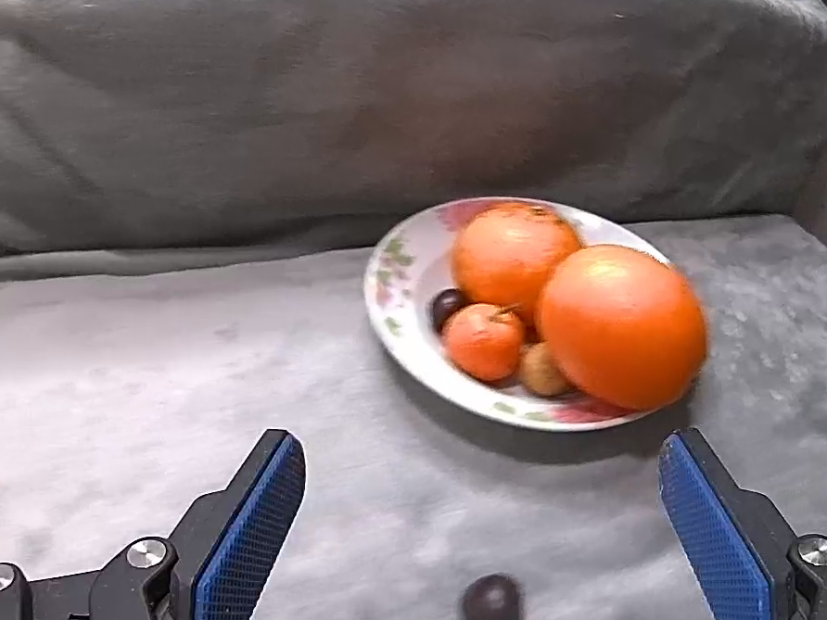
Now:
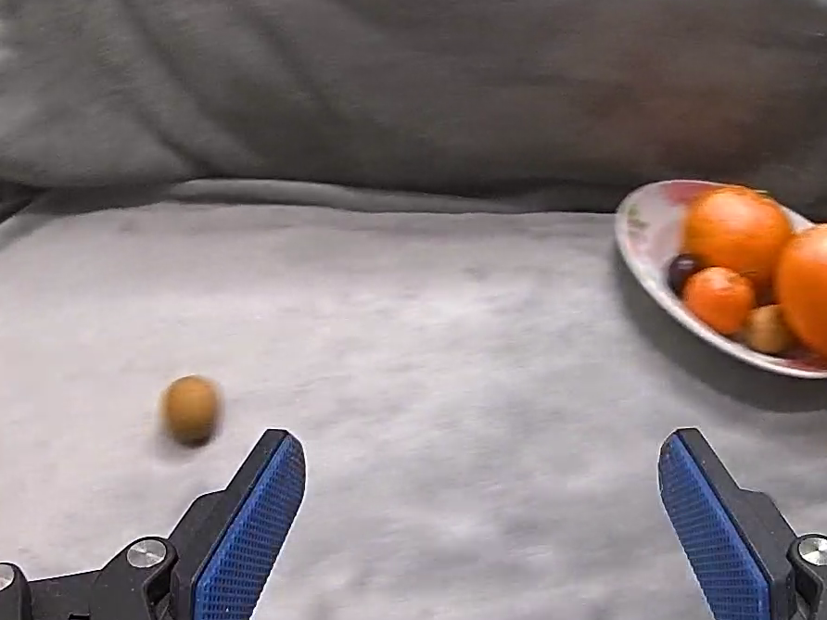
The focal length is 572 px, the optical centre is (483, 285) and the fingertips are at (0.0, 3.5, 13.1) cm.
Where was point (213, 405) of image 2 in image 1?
out of view
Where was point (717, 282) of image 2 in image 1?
[474, 322]
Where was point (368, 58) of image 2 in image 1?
[102, 125]
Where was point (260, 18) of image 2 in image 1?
[3, 101]
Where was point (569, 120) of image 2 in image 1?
[316, 155]
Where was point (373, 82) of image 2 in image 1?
[111, 147]
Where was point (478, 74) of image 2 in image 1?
[208, 123]
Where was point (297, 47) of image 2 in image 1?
[39, 124]
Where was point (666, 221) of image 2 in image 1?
[439, 250]
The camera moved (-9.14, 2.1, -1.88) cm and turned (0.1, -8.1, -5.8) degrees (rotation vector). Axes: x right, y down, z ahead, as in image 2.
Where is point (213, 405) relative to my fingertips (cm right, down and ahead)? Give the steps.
In image 1: out of view, so can't triangulate
Depth ≈ 20.7 cm
Right of the camera ≈ -10.8 cm
Down from the camera ≈ 4.8 cm
From the fingertips = (right, down, depth) − fingertips = (-10.8, 4.8, 20.7) − (0.0, 3.5, 13.1) = (-10.8, 1.3, 7.6) cm
Between the fingers? no
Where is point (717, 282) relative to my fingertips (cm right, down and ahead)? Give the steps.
In image 1: (474, 322)
Lens distortion: too large to triangulate
Depth ≈ 28.0 cm
Right of the camera ≈ 12.2 cm
Down from the camera ≈ -0.2 cm
From the fingertips = (right, down, depth) − fingertips = (12.2, -0.2, 28.0) − (0.0, 3.5, 13.1) = (12.2, -3.7, 14.9) cm
Between the fingers? no
